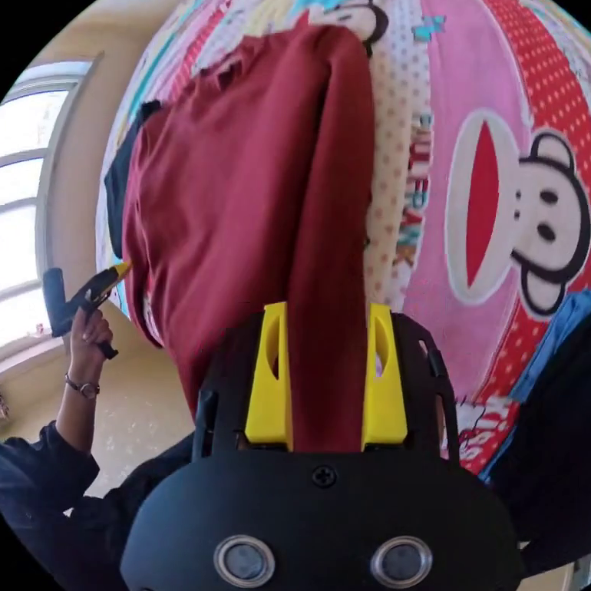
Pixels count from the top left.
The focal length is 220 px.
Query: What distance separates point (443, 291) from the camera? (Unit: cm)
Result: 16.3cm.
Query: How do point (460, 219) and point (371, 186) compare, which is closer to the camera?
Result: Point (460, 219).
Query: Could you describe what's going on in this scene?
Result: A gripper with yellow fingers is positioned around the sleeve of a dark red top lying on a colorful bedspread with cartoon monkey faces. To the left, a person's raised hand holds another black and yellow device near a bright window. Other dark and blue fabrics lie around the edges of the bed.
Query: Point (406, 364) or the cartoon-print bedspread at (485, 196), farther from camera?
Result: The cartoon-print bedspread at (485, 196).
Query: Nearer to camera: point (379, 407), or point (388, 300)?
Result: Point (379, 407).
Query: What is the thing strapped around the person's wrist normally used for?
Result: Telling the time
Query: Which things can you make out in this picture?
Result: I can see a long-sleeved garment, a printed bedspread, a window, a person's arm with a wristwatch, and black and yellow grippers.
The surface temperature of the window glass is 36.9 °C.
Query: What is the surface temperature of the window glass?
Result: The window glass has a surface temperature of 36.9 °C.
